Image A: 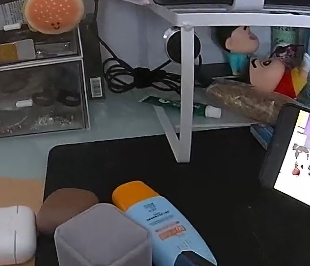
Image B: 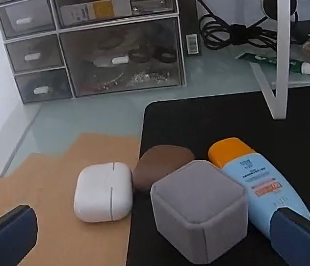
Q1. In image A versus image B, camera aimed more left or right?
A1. Right

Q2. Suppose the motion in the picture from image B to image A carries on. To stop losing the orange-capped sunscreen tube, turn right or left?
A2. Left

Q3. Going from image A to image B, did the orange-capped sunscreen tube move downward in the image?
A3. No

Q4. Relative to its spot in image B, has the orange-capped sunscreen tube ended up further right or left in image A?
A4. Left

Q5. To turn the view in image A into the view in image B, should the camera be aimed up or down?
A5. Down

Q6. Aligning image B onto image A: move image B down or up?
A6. Down

